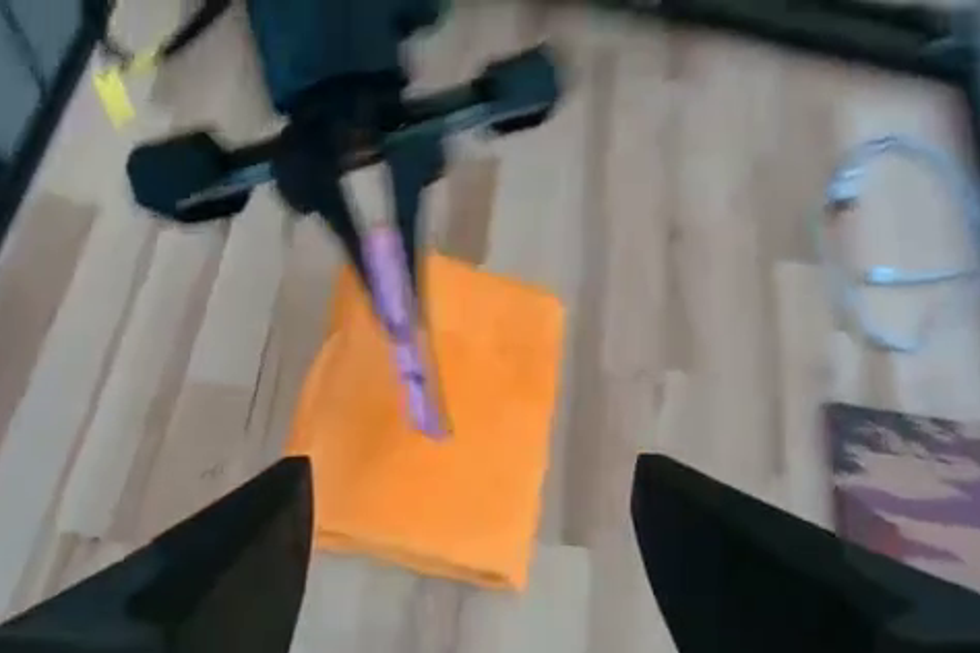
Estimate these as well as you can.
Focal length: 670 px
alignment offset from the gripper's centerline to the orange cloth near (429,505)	left 0.2 in / down 6.2 in
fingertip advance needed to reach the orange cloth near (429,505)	9.8 in
